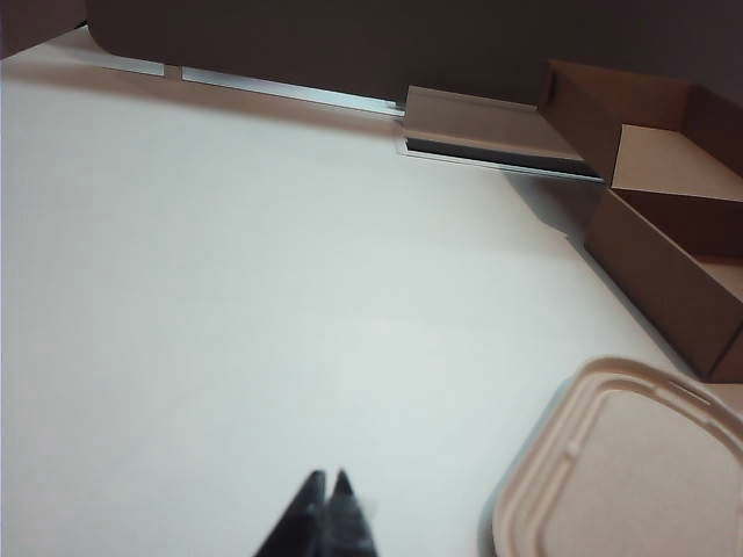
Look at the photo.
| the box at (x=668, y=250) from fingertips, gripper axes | right by 0.231 m, down by 0.101 m, forward by 0.312 m |
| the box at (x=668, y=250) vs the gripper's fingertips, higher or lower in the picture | higher |
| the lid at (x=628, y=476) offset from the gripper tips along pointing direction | 0.132 m |
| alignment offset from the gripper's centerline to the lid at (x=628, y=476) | right by 0.139 m, down by 0.148 m |
